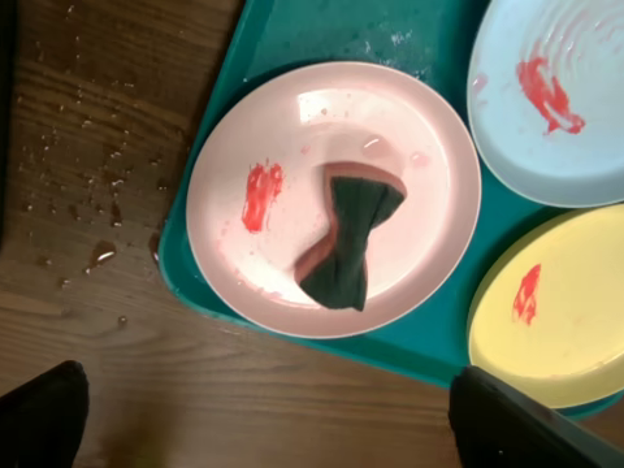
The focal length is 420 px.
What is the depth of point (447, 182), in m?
0.278
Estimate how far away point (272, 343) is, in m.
0.338
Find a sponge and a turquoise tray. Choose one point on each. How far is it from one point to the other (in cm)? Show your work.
Sponge: at (365, 193), depth ≈ 25.0 cm
Turquoise tray: at (408, 34), depth ≈ 24.4 cm
Gap across the image ≈ 9.5 cm
Depth gap = 25.0 − 24.4 = 0.6 cm
Total distance = √(gap across the image² + depth gap²) = √(9.5² + 0.6²) = 9.5 cm
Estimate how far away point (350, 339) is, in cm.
33.3
